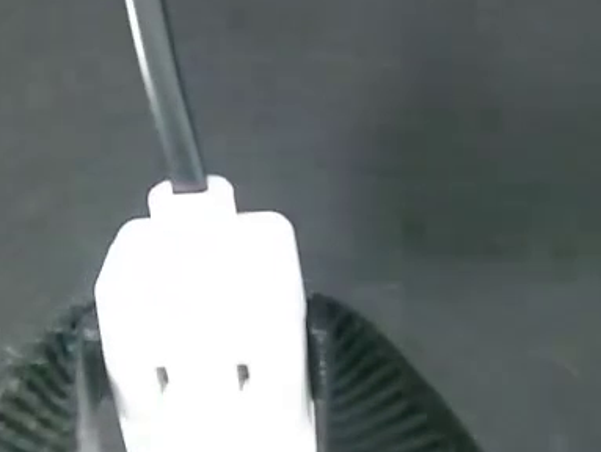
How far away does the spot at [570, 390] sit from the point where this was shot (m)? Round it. 0.21
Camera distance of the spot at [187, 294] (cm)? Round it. 11
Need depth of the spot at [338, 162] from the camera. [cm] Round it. 18
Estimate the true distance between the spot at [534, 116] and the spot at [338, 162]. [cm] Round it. 5
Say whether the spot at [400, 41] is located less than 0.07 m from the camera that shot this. Nope.
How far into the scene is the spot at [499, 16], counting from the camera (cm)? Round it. 16
